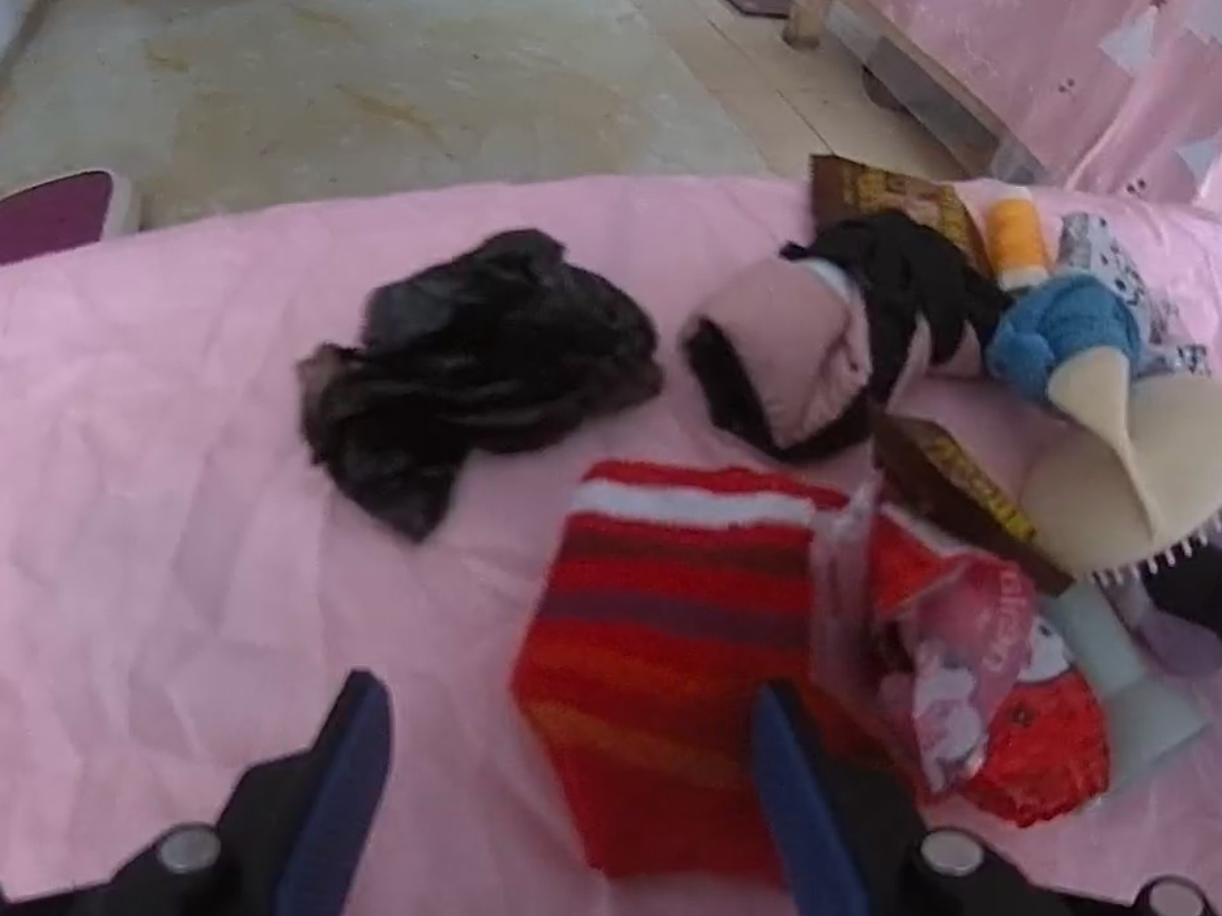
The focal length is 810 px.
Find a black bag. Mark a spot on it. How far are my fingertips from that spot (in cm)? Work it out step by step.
Where the fingertips would meet: at (566, 718), depth: about 13.1 cm
Black bag: at (494, 350), depth: about 14.0 cm
Ahead = object depth - fingertip depth = 14.0 - 13.1 = 0.9 cm
Right of the fingertips: about -1.3 cm
Down from the fingertips: about -6.3 cm
Total distance = sqrt(ahead^2 + right^2 + down^2) = sqrt(0.9^2 + (-1.3)^2 + (-6.3)^2) = 6.5 cm
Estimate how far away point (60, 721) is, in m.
0.124
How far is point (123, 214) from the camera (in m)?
1.131
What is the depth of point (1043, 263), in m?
0.201
